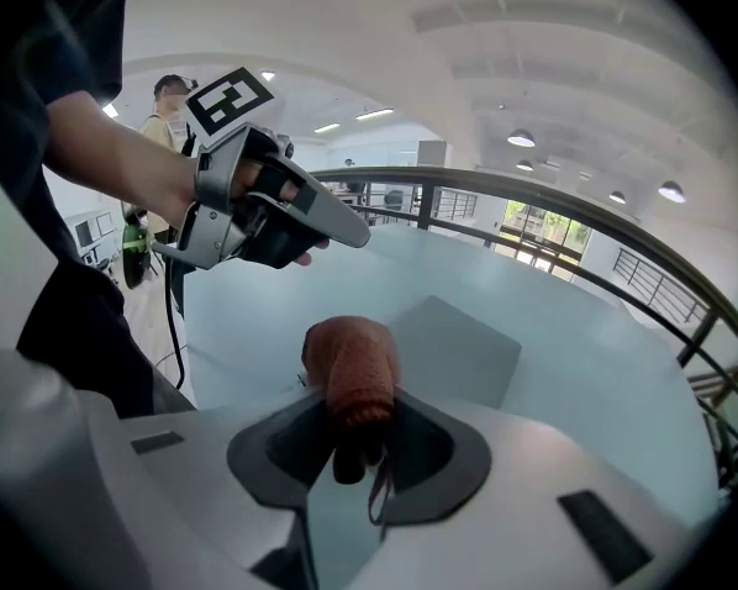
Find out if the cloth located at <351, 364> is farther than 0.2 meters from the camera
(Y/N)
N.
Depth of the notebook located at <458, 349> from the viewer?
About 0.198 meters.
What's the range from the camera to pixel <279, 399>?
I'd say 0.077 meters.
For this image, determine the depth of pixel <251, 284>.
0.291 meters from the camera.
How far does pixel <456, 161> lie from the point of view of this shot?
Roughly 4.033 meters.
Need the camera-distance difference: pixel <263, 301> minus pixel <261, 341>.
by 0.064 meters
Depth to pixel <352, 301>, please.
Roughly 0.273 meters.
